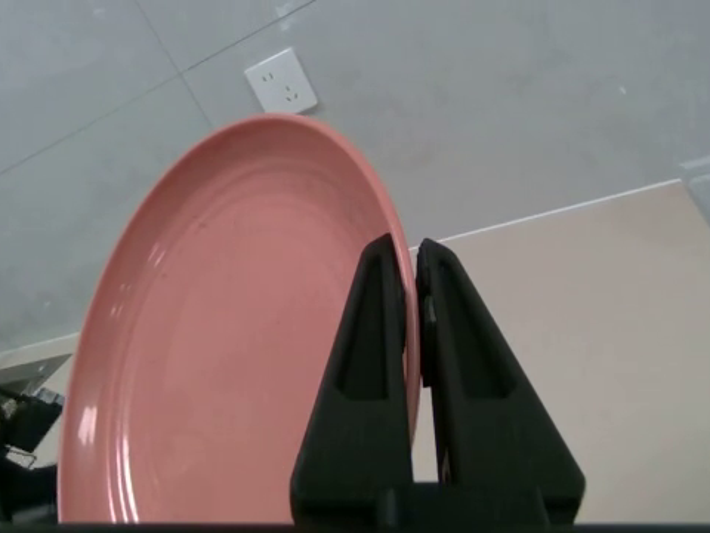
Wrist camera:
[request] Measure the spot at pixel (596, 313) to the spot at pixel (46, 92), straight line. Report lengths in millimeters. A rough figure will do.
[reply] Roughly 869 mm.
[request] Distance of the spot at pixel (46, 92) from the lens (millimeters)? A rough figure will do.
[reply] Roughly 793 mm.
[request] The spot at pixel (539, 94) further away than the spot at pixel (536, 441)?
[reply] Yes.
[request] I need to know: is the spot at pixel (546, 259) nearer the camera than the spot at pixel (28, 354) is?
[reply] Yes.
[request] The spot at pixel (596, 313) is how far from the camera (millimeters)? A rough figure will do.
[reply] Roughly 483 mm.
[request] distance from camera to the spot at pixel (345, 364) (millimeters)? A rough figure will do.
[reply] Roughly 84 mm.
[request] How far is it from the spot at pixel (536, 441) over to the spot at pixel (28, 354) (millimeters)? A rough figure will do.
[reply] Roughly 1463 mm.
